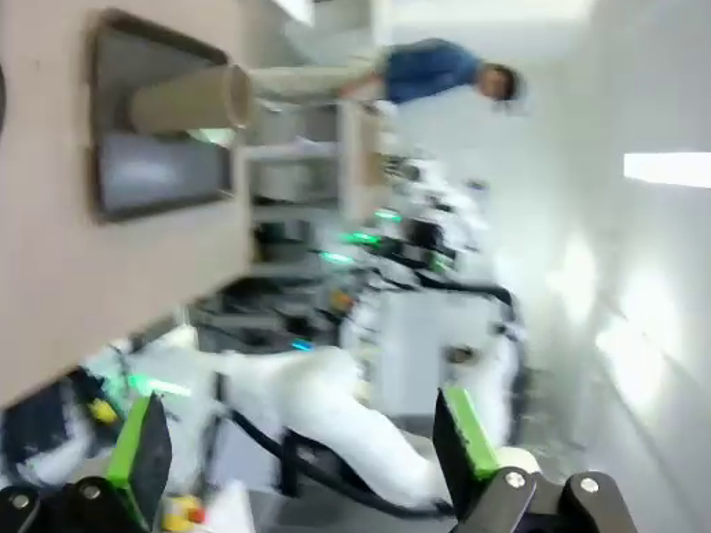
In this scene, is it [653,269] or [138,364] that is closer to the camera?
[138,364]

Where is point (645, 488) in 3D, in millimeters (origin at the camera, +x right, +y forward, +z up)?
(1952, 2720, -1485)

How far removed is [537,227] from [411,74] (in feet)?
11.025

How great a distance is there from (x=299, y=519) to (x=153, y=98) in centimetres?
378.2

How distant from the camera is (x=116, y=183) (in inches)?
23.82

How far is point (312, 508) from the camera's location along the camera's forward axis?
3702 millimetres

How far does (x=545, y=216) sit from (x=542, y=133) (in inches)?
35.49

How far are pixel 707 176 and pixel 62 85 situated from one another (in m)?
3.018

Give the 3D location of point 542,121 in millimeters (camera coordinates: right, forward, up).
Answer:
(2029, 4988, 1556)

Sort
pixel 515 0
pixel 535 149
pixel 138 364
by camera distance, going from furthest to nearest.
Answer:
pixel 535 149 > pixel 515 0 > pixel 138 364

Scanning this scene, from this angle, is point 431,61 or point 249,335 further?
point 249,335

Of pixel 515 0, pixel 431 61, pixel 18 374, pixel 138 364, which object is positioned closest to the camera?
pixel 18 374

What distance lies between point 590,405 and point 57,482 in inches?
174.95

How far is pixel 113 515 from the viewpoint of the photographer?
0.084 m

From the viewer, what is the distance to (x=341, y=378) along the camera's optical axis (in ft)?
2.949

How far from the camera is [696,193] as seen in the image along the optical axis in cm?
246.4

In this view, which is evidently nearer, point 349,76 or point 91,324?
point 91,324

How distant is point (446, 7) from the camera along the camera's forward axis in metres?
4.357

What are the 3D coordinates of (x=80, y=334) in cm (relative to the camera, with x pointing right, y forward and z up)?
(-33.2, 53.8, -8.4)

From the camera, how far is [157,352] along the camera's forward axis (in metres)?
0.935

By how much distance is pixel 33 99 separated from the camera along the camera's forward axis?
444 mm

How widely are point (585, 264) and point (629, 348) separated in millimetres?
1377

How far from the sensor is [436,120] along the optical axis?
515.2cm
